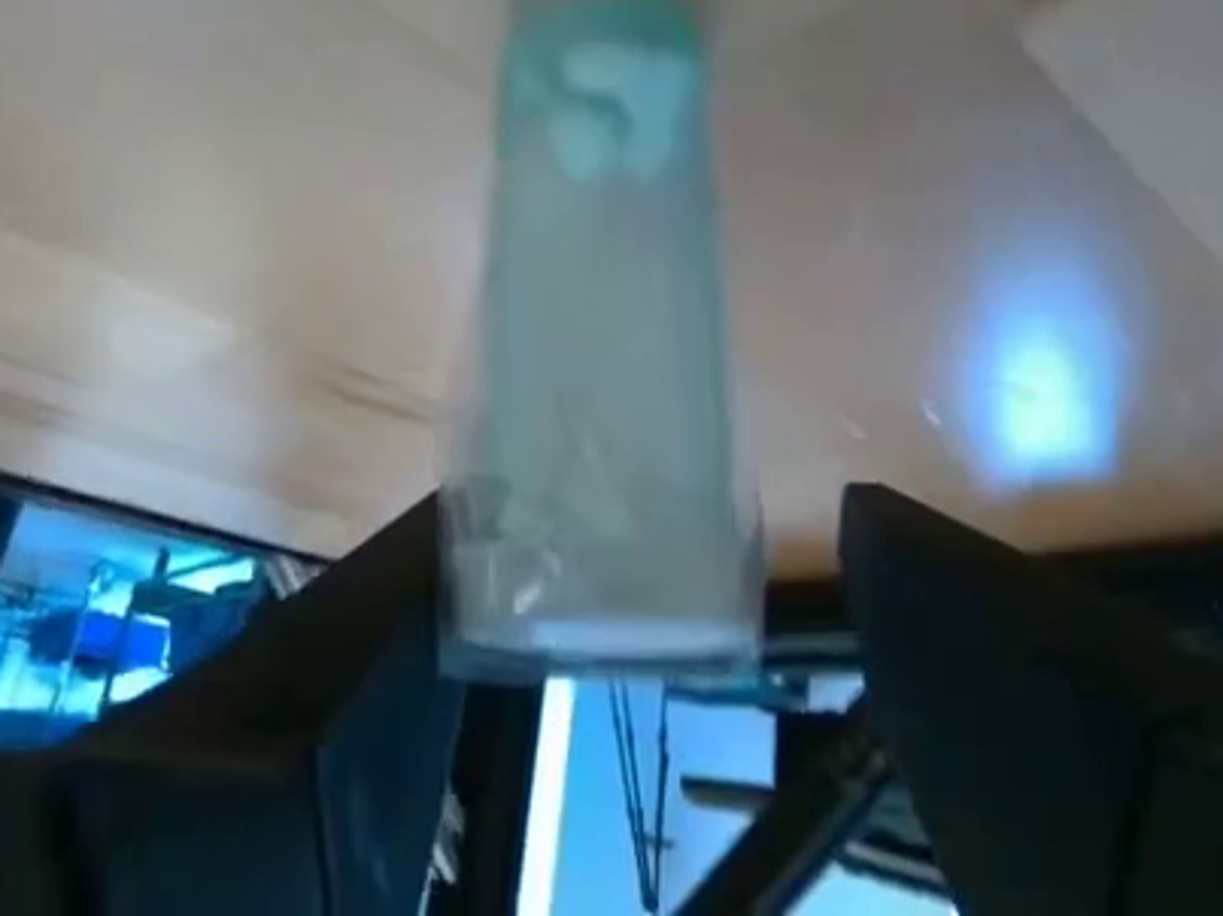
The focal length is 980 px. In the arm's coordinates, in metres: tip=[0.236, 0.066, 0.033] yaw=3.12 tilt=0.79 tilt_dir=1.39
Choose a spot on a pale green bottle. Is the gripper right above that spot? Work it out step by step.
Pale green bottle: pixel (602, 307)
Spot straight below the gripper: (716, 185)
Offset right in the picture: about -0.010 m
Offset up in the picture: about 0.023 m (as if seen from straight overhead; perspective puts the point's pixel below the landing spot)
Picture right, in the arm's axes = (cos(yaw), sin(yaw)) = (cos(3.12), sin(3.12)) = (-1.000, 0.022)
Picture up, in the arm's axes = (-sin(yaw), cos(yaw)) = (-0.022, -1.000)
Move = offset right * picture right + offset up * picture up = -0.010 * (-1.000, 0.022) + 0.023 * (-0.022, -1.000) = (0.009, -0.023) m
New position = tip + move = (0.236, 0.066) + (0.009, -0.023) = (0.245, 0.043) m
Distance to move = sqrt(0.009^2 + (-0.023)^2) = 0.025 m
Lined up (within 0.02 m)? 0.025 >= 0.02, so no
